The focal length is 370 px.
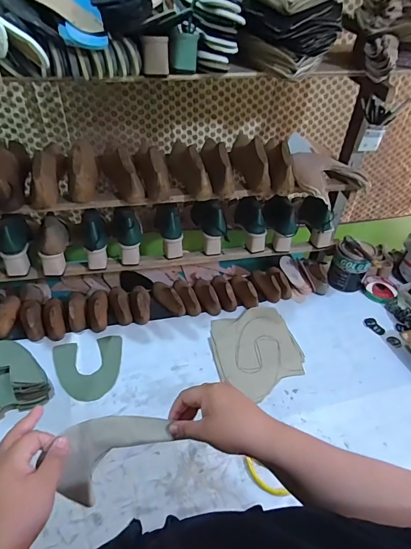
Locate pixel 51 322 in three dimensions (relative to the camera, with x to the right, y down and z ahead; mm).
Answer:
(-377, 120, 900)

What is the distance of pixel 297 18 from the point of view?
2.137 feet

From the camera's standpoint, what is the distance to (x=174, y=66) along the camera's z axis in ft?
2.298

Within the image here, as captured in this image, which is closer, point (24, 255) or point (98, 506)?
point (98, 506)

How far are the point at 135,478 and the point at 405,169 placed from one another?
1.398 metres

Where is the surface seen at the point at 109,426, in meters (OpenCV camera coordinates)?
(-0.115, 0.185, 0.433)

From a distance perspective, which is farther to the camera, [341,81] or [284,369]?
[341,81]

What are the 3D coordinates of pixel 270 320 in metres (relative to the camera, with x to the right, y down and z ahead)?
(0.179, 0.129, 0.997)

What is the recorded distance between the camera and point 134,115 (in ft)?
3.539

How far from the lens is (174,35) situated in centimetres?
67.6

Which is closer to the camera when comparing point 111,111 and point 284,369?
point 284,369

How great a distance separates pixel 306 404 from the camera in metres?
0.809

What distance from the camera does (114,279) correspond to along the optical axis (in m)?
1.274

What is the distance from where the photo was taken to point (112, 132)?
3.589ft

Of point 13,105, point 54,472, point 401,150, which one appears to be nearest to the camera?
point 54,472

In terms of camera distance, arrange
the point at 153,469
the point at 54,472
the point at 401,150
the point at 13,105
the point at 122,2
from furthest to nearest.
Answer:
1. the point at 401,150
2. the point at 13,105
3. the point at 153,469
4. the point at 122,2
5. the point at 54,472

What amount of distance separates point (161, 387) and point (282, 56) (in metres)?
0.711

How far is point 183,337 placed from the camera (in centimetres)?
95.0

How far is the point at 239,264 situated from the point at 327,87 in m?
0.640

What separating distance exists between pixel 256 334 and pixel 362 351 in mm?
280

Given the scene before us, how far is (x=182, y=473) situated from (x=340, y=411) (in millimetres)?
381

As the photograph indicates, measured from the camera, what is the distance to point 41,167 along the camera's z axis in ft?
2.593

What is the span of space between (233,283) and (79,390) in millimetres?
504
